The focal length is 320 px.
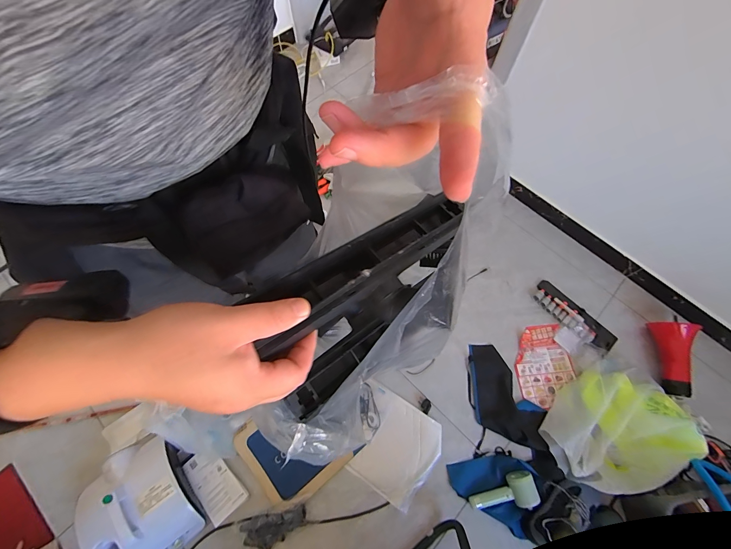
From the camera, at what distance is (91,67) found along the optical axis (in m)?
0.176

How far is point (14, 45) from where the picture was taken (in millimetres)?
152

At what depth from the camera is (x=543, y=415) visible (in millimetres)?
1066

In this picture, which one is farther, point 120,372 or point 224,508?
point 224,508

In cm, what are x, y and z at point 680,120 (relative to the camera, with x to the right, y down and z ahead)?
(85.4, -41.8, 87.4)

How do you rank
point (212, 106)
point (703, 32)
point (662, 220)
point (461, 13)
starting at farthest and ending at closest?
1. point (662, 220)
2. point (703, 32)
3. point (212, 106)
4. point (461, 13)

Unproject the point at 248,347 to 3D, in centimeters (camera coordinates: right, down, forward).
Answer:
(-7.6, 4.7, 20.9)

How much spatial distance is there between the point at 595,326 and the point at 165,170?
54.97 inches

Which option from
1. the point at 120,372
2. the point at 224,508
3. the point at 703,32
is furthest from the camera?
the point at 224,508

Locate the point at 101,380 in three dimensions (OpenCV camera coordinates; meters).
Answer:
(-0.146, 0.058, 0.178)

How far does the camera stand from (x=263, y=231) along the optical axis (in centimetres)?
28.7

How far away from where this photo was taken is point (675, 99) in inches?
34.49

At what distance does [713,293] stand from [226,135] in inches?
61.81

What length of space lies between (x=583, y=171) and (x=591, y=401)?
33.58 inches

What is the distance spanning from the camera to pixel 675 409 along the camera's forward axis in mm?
980

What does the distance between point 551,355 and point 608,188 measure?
0.662 meters

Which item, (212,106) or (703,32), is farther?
(703,32)

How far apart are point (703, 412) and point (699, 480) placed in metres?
0.263

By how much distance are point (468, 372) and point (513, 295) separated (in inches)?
14.05

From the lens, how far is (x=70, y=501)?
1.030 metres

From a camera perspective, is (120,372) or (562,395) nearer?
(120,372)

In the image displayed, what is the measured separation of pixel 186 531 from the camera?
88.4 cm

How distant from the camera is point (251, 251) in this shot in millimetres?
284
